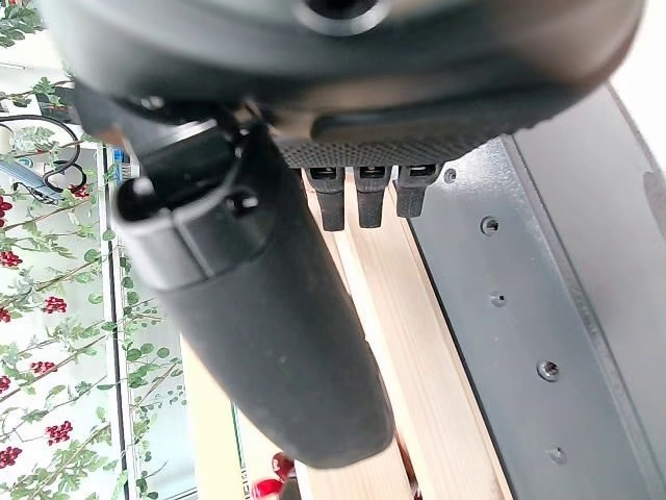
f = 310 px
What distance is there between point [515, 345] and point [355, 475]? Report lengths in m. 0.133
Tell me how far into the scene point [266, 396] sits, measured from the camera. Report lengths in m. 0.076
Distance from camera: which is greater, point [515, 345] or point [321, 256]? point [515, 345]
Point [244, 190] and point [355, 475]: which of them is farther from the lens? point [355, 475]
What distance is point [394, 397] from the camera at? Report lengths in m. 0.206
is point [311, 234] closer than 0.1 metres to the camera Yes.
